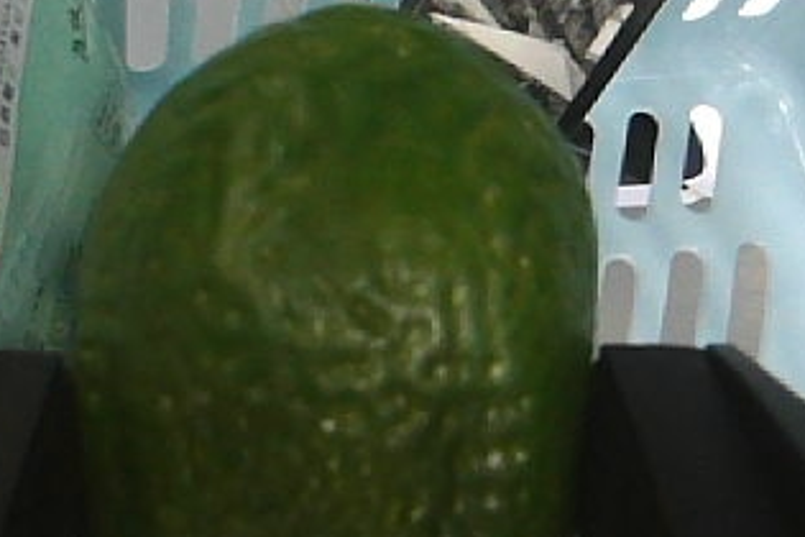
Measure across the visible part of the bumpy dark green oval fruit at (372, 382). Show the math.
Real size ≈ 4.6 cm
Edges: (75, 382), (586, 382)
Size in the image = 586 - 75 = 511 px
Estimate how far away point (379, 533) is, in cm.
10.4
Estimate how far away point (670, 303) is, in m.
0.351
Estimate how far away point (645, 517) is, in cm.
9.7
